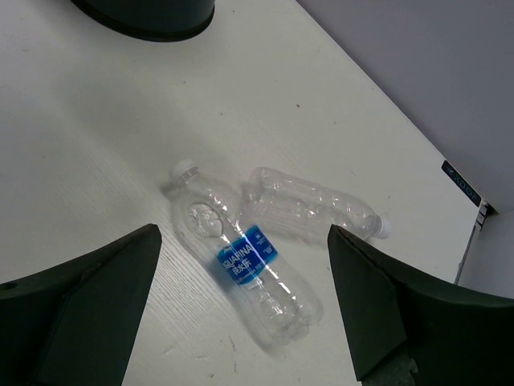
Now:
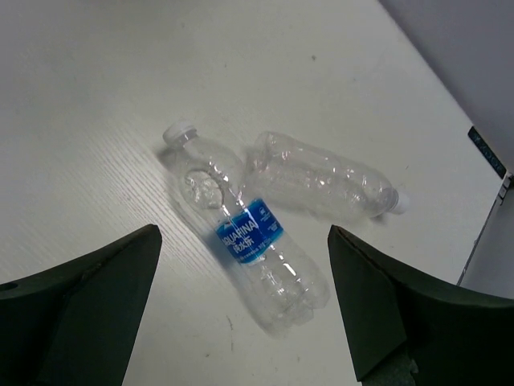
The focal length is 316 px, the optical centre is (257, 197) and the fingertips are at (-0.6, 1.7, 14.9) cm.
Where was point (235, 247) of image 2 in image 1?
[234, 269]
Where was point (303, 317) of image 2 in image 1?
[300, 333]
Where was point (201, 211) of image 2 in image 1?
[203, 239]
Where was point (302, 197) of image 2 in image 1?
[294, 225]
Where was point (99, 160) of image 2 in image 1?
[112, 195]
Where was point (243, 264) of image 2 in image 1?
[242, 285]
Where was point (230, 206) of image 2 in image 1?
[229, 234]
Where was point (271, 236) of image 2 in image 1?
[266, 257]
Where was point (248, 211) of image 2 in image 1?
[245, 236]
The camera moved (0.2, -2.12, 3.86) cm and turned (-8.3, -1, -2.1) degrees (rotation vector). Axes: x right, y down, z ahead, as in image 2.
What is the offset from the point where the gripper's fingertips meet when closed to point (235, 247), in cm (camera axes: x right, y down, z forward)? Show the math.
Same point in image 1: (234, 269)
Lens distortion: small
With the camera's turn undone = (234, 269) rotated by (8.3, 1, 2.1) degrees = (238, 221)
Parallax in y = 221 − 247 = -26 px
Pixels from centre = 221 − 197 = 24 px
Depth = (focal length × move down − pixels from centre × move ahead) / parallax = (316 × (-2.12) − 24 × 3.86) / (-26) = (-669.92 − 92.64) / (-26) = -762.56 / (-26) = 29.3 cm
Right of the camera = (x − centre x) × depth / focal length = (235 − 257) × 29.3 / 316 = -2.0 cm
Down from the camera = (y − centre y) × depth / focal length = (247 − 197) × 29.3 / 316 = 4.6 cm
From the fingertips = (right, down, depth) − fingertips = (-2.0, 4.6, 29.3) − (-0.6, 1.7, 14.9) = (-1.4, 2.9, 14.4) cm
Between the fingers? no
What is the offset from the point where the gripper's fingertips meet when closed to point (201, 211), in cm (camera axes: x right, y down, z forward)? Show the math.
Same point in image 1: (203, 239)
Lens distortion: small
With the camera's turn undone = (203, 239) rotated by (8.3, 1, 2.1) degrees = (208, 191)
Parallax in y = 191 − 211 = -20 px
Pixels from centre = 191 − 197 = -6 px
Depth = (focal length × move down − pixels from centre × move ahead) / parallax = (316 × (-2.12) − (-6) × 3.86) / (-20) = (-669.92 − (-23.16)) / (-20) = -646.76 / (-20) = 32.3 cm
Right of the camera = (x − centre x) × depth / focal length = (201 − 257) × 32.3 / 316 = -5.7 cm
Down from the camera = (y − centre y) × depth / focal length = (211 − 197) × 32.3 / 316 = 1.4 cm
From the fingertips = (right, down, depth) − fingertips = (-5.7, 1.4, 32.3) − (-0.6, 1.7, 14.9) = (-5.1, -0.3, 17.4) cm
Between the fingers? no
